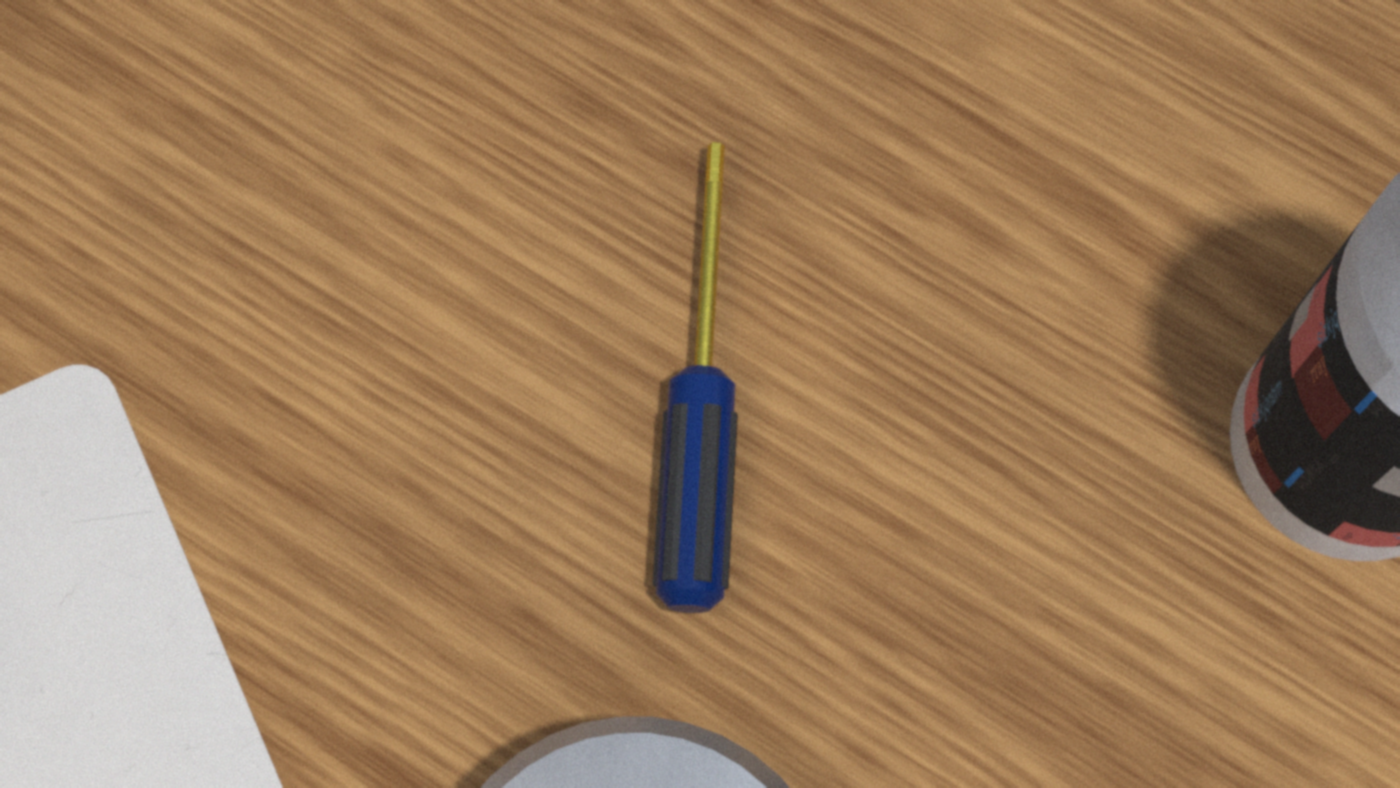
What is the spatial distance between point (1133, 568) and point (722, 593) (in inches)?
3.70

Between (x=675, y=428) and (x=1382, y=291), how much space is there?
165 mm

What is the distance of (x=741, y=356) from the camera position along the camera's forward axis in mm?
522

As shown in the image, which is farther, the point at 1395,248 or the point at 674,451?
the point at 674,451

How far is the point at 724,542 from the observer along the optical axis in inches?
19.59

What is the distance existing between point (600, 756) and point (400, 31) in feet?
0.631

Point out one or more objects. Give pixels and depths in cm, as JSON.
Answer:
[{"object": "screwdriver", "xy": [698, 448], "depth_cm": 49.9}]

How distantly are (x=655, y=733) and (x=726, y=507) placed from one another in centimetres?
6.1

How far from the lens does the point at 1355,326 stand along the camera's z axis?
1.352 ft

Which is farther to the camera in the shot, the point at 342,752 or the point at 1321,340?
the point at 342,752

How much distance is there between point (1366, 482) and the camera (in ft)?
1.482

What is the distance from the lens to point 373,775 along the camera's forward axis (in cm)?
49.6

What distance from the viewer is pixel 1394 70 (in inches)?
21.24

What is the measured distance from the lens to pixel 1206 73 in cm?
54.0

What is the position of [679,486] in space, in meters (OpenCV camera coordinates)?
(-0.005, 0.021, 0.497)

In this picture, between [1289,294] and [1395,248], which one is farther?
[1289,294]

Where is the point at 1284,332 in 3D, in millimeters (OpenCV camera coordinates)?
(123, -13, 470)

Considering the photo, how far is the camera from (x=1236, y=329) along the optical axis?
52.2cm
